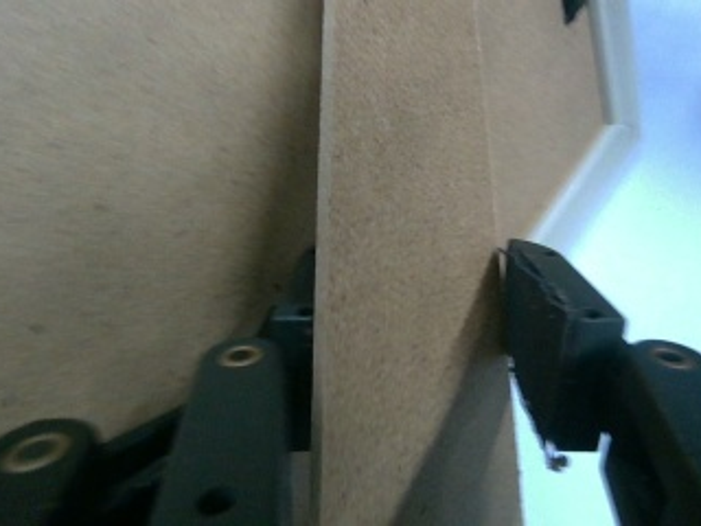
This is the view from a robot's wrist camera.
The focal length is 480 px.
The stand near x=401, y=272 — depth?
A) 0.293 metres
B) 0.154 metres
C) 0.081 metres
C
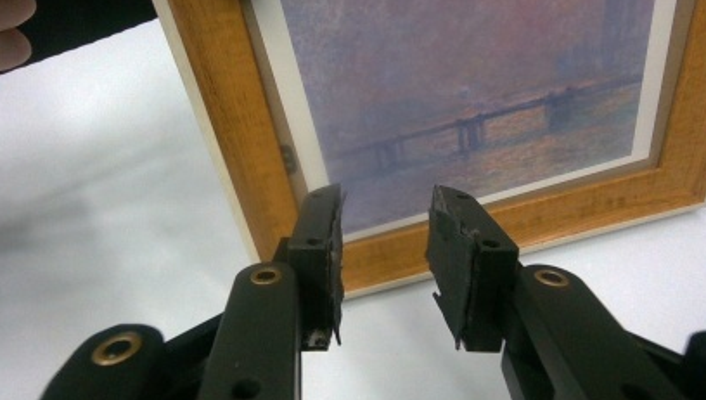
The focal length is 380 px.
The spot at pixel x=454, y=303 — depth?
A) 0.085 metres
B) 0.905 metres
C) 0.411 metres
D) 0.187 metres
A
